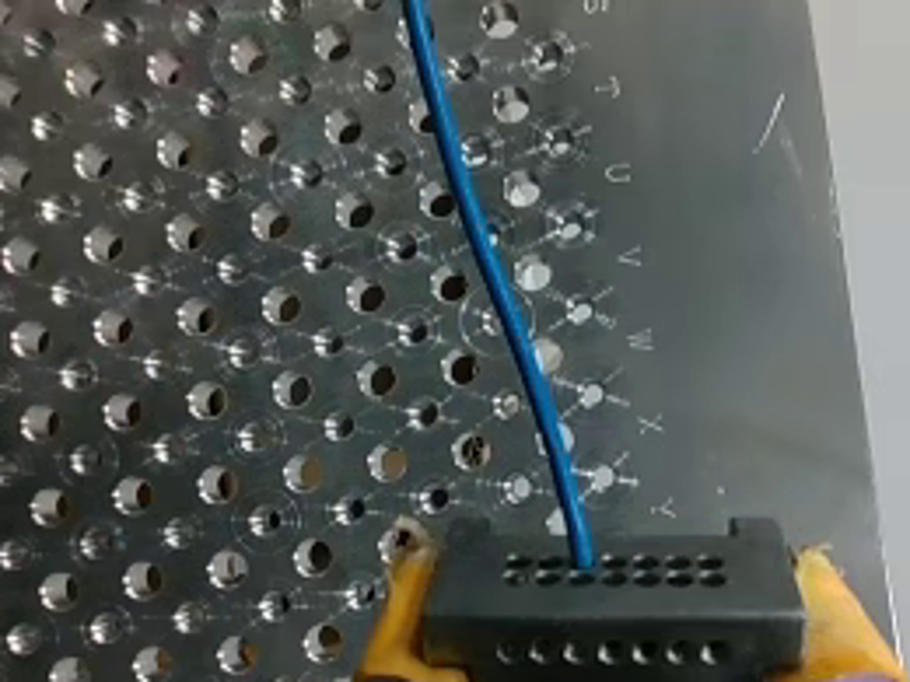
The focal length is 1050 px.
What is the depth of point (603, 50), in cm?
25.1
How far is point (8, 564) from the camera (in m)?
0.251
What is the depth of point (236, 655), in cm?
24.8
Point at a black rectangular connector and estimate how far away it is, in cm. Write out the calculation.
Position in the image: (677, 620)
Endpoints: (428, 606), (799, 606)
Apparent span = 799 - 428 = 371 px
Physical span ≈ 4.1 cm
Distance from the camera = focal length · physical span / apparent span = 1050 · 4.1 / 371 = 11.6 cm
